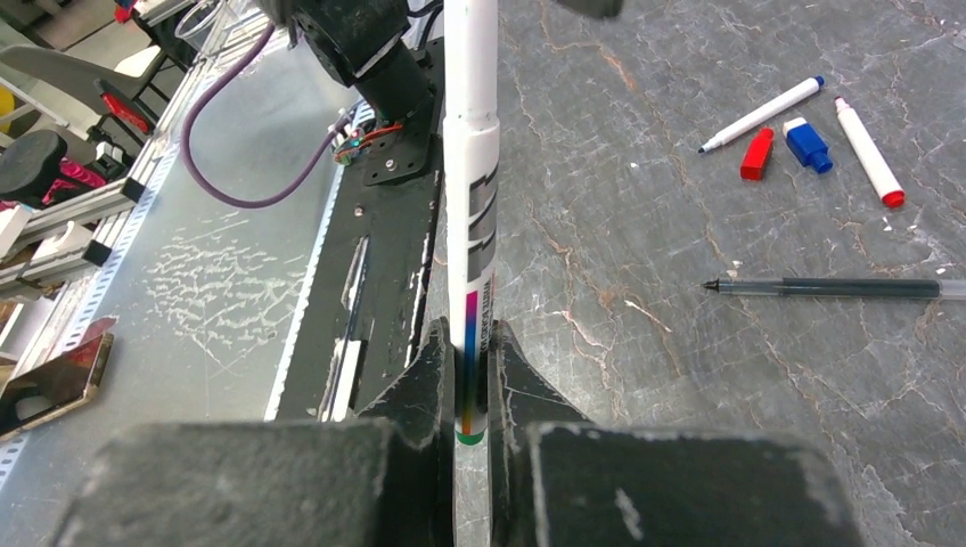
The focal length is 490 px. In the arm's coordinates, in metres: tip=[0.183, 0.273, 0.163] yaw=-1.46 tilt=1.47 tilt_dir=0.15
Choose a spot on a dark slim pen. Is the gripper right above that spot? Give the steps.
Dark slim pen: at (927, 290)
Where the gripper would land: (590, 446)
Gap right in the picture ≈ 0.171 m
Gap up in the picture ≈ 0.052 m
Picture right, in the arm's axes = (cos(yaw), sin(yaw)) = (cos(-1.46), sin(-1.46)) = (0.111, -0.994)
Picture up, in the arm's axes = (-sin(yaw), cos(yaw)) = (0.994, 0.111)
Move = gap right × picture right + gap up × picture up = 0.171 × (0.111, -0.994) + 0.052 × (0.994, 0.111) = (0.071, -0.164) m
Target = tip + move = (0.183, 0.273) + (0.071, -0.164) = (0.254, 0.109) m
Length of the move = √(0.071² + (-0.164)²) = 0.179 m
Lined up (within 0.02 m)? 0.179 ≥ 0.02, so no
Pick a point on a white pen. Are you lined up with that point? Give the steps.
White pen: at (810, 86)
Where the gripper would land: (590, 446)
Gap right in the picture ≈ 0.172 m
Gap up in the picture ≈ 0.203 m
Picture right, in the arm's axes = (cos(yaw), sin(yaw)) = (cos(-1.46), sin(-1.46)) = (0.111, -0.994)
Picture up, in the arm's axes = (-sin(yaw), cos(yaw)) = (0.994, 0.111)
Move = gap right × picture right + gap up × picture up = 0.172 × (0.111, -0.994) + 0.203 × (0.994, 0.111) = (0.221, -0.148) m
Target = tip + move = (0.183, 0.273) + (0.221, -0.148) = (0.404, 0.125) m
Length of the move = √(0.221² + (-0.148)²) = 0.266 m
Lined up (within 0.02 m)? 0.266 ≥ 0.02, so no
